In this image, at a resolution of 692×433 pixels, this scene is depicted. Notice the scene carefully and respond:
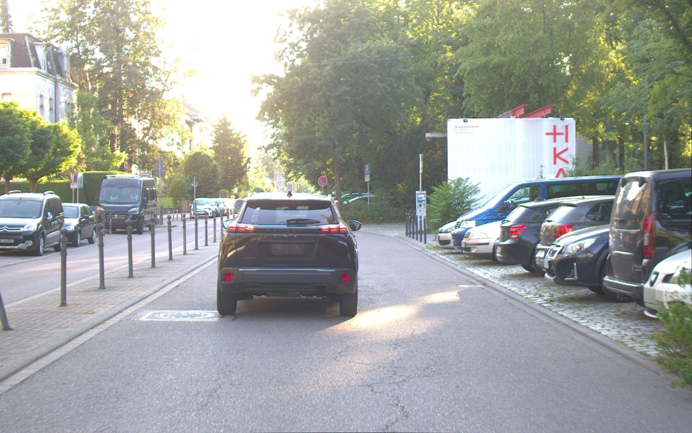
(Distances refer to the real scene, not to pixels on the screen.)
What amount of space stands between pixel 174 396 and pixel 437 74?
69842 millimetres

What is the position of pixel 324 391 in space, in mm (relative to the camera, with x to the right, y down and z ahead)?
(-148, 1403, 9724)

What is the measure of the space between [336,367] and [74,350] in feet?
9.17

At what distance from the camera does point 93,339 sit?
516 inches

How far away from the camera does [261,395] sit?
31.3ft

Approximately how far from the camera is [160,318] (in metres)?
15.3

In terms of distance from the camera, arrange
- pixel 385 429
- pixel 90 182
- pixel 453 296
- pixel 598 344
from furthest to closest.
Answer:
1. pixel 90 182
2. pixel 453 296
3. pixel 598 344
4. pixel 385 429

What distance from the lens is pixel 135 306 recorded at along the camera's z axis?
54.2 ft

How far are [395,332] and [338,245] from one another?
1.25 m

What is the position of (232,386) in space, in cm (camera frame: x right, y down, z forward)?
(-90, 140, 1000)

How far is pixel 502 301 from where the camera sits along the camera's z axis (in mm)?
18383

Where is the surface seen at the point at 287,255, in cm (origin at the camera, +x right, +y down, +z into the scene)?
(-67, 51, 1458)

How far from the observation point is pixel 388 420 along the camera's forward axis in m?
8.51

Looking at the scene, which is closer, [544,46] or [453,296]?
[453,296]

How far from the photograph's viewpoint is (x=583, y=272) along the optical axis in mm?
17263

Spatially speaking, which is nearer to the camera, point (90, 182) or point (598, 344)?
point (598, 344)

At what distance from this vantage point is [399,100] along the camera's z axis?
6843 centimetres

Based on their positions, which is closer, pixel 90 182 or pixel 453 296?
pixel 453 296

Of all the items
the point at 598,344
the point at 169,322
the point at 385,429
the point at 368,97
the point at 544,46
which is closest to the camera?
the point at 385,429

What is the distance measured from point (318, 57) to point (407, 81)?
8.58 meters

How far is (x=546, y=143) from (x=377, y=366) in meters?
28.6

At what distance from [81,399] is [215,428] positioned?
148cm

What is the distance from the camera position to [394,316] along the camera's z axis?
1583 centimetres
